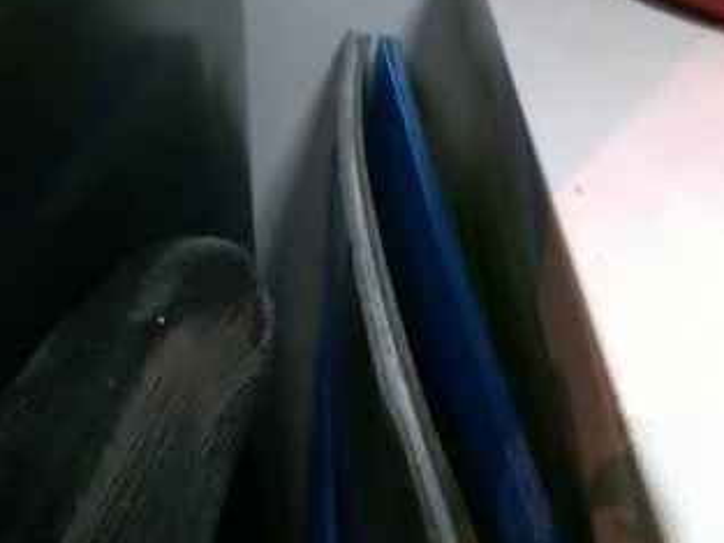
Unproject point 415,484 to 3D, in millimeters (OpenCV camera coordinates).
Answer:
(16, 61, 275)

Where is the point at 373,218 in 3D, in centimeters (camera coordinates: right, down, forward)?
(0.6, -2.4, 41.8)

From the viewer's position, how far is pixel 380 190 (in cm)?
46.6

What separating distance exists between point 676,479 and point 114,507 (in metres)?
0.123

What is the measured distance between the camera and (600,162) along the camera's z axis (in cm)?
27.4

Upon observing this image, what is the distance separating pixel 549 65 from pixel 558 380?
6.35 inches

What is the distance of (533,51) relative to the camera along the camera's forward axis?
0.362 m

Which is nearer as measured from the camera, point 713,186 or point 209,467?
point 209,467

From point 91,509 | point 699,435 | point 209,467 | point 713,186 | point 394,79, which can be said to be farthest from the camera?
point 394,79

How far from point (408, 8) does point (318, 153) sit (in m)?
0.129

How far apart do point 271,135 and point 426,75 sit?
0.405ft

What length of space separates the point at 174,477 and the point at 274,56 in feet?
2.007

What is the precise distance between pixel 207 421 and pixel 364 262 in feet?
0.975

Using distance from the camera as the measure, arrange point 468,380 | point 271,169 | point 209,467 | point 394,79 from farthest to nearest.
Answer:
point 271,169 > point 394,79 > point 468,380 > point 209,467

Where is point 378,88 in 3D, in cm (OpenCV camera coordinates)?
(1.1, -11.2, 57.6)

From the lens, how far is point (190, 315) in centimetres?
8.5

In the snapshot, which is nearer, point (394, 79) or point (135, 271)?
point (135, 271)

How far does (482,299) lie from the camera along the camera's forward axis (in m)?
0.356

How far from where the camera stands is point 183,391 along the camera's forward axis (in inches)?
3.19

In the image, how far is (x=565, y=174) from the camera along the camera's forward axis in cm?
26.7

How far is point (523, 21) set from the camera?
395 mm

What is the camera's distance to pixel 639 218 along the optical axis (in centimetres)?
24.6
